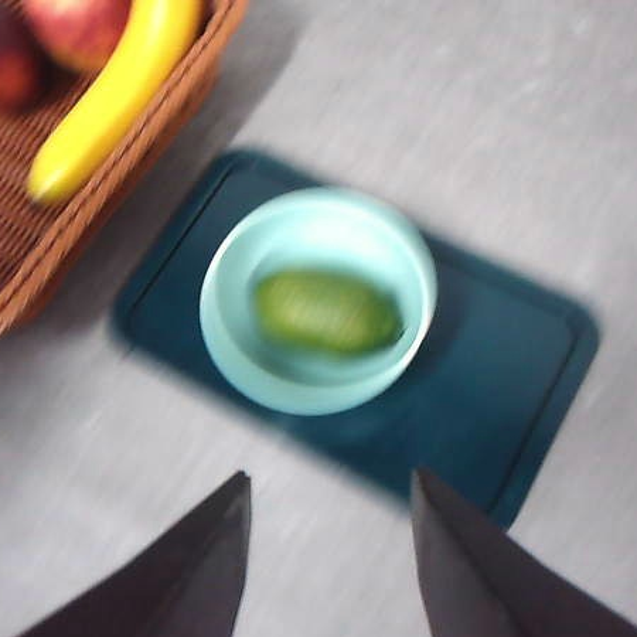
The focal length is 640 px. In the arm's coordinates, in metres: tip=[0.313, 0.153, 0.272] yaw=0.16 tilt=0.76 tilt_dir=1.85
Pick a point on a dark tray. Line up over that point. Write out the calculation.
Dark tray: at (476, 409)
Where the gripper would land: (374, 557)
Error right in the picture ≈ 0.060 m
Error up in the picture ≈ 0.079 m
Picture right, in the arm's axes = (cos(yaw), sin(yaw)) = (cos(0.16), sin(0.16)) = (0.987, 0.159)
Picture up, in the arm's axes = (-sin(yaw), cos(yaw)) = (-0.159, 0.987)
Move = error right · picture right + error up · picture up = 0.060 · (0.987, 0.159) + 0.079 · (-0.159, 0.987) = (0.047, 0.088) m
Goal = tip + move = (0.313, 0.153) + (0.047, 0.088) = (0.360, 0.241) m
Distance to move = √(0.047² + 0.088²) = 0.100 m
Lined up before the move (within 0.02 m)? 0.100 ≥ 0.02, so no
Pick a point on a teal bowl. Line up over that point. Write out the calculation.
Teal bowl: at (337, 230)
Where the gripper would land: (374, 557)
Error right in the picture ≈ -0.015 m
Error up in the picture ≈ 0.171 m
Picture right, in the arm's axes = (cos(yaw), sin(yaw)) = (cos(0.16), sin(0.16)) = (0.987, 0.159)
Picture up, in the arm's axes = (-sin(yaw), cos(yaw)) = (-0.159, 0.987)
Move = error right · picture right + error up · picture up = -0.015 · (0.987, 0.159) + 0.171 · (-0.159, 0.987) = (-0.042, 0.166) m
Goal = tip + move = (0.313, 0.153) + (-0.042, 0.166) = (0.271, 0.319) m
Distance to move = √((-0.042)² + 0.166²) = 0.171 m
Lined up before the move (within 0.02 m)? 0.171 ≥ 0.02, so no
